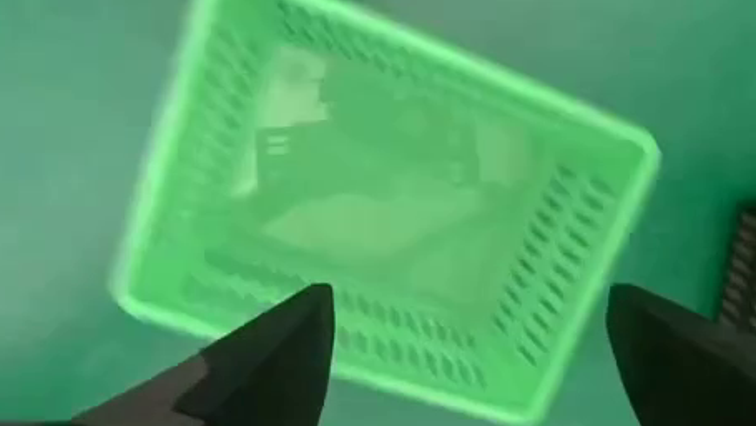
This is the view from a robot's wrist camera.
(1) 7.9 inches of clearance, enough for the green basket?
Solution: yes
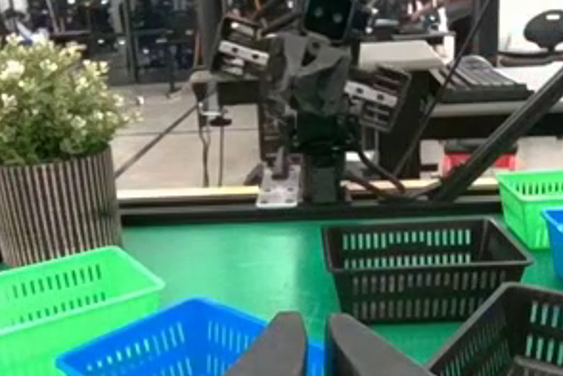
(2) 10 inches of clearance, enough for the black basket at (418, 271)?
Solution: yes
